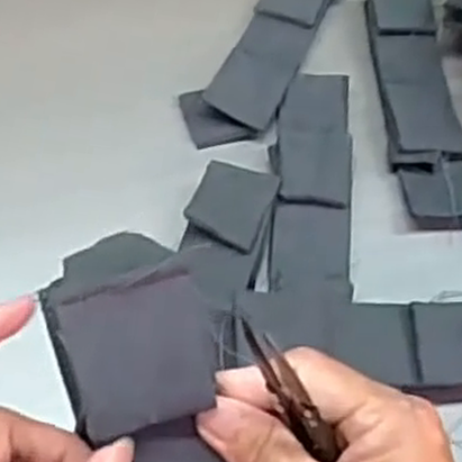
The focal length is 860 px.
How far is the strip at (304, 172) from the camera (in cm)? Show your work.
Endpoints: (310, 74), (310, 293)
Actual size ≈ 13.3 cm
Size in the image = 293 - 74 = 219 px
Distance = focal length · actual size / size in the image = 860 · 13.3 / 219 = 52.2 cm
